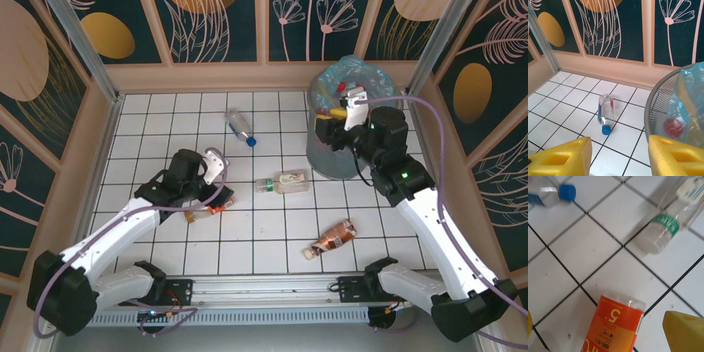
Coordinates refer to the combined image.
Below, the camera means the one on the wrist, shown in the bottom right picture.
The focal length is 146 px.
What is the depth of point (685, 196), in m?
0.196
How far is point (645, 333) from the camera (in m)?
0.205
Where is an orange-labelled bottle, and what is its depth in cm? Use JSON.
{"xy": [616, 324], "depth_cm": 15.9}
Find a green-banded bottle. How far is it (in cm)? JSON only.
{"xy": [669, 224], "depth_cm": 19.8}
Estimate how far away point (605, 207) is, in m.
0.279
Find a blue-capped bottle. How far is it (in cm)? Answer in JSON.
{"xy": [530, 188], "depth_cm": 26.6}
